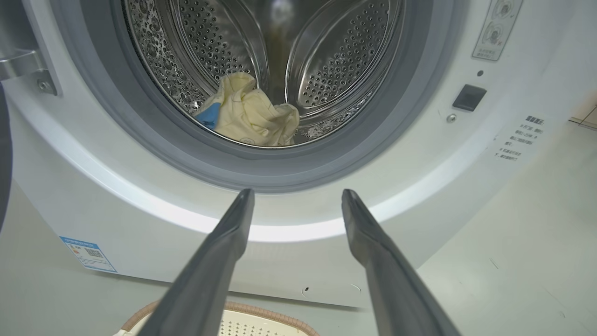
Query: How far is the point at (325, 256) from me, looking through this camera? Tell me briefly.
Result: 34.5 cm or so.
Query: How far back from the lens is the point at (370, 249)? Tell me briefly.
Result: Roughly 7.3 cm from the viewpoint.
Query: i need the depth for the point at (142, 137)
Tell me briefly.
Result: It's about 24.6 cm away.
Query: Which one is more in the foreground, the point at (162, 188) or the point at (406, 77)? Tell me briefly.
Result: The nearer one is the point at (406, 77).
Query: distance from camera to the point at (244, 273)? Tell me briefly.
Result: Roughly 39.4 cm from the viewpoint.
